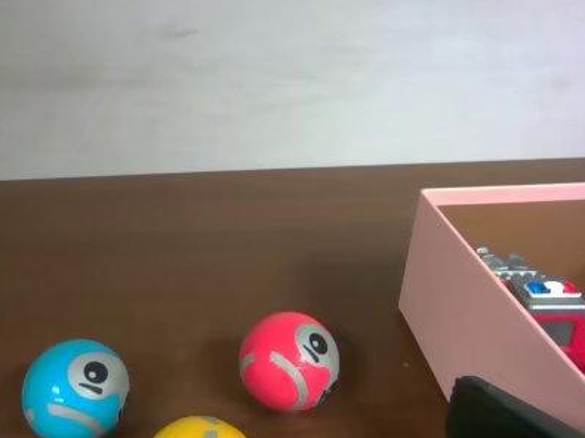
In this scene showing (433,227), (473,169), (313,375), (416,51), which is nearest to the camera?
(313,375)

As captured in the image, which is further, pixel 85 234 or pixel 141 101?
pixel 141 101

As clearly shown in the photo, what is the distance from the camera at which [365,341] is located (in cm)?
35.9

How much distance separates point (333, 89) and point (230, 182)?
16.7 centimetres

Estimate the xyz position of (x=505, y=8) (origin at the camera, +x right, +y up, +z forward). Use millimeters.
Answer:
(234, 234, 578)

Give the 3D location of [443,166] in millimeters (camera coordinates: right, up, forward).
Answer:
(191, 67, 653)

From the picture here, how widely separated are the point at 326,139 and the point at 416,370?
13.81 inches

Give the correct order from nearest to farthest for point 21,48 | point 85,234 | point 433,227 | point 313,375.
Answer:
point 313,375 → point 433,227 → point 85,234 → point 21,48

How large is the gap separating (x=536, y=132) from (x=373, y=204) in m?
0.259

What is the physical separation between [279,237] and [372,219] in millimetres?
104

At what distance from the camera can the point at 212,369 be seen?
1.068ft

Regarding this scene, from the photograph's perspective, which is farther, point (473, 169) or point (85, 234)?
point (473, 169)

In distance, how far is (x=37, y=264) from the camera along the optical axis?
422mm

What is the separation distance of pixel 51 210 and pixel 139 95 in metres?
0.172

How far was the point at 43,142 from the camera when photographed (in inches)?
22.34

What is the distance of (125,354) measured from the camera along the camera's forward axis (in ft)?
1.089

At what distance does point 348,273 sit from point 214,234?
141mm

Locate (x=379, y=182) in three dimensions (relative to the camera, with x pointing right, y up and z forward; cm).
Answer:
(10.3, 4.3, 60.3)

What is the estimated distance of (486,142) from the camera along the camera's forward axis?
2.146 ft

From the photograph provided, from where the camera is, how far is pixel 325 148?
0.626 metres

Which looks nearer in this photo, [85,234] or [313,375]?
[313,375]

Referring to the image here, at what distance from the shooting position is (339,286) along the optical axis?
418 mm

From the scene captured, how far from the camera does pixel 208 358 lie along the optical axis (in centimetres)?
33.4
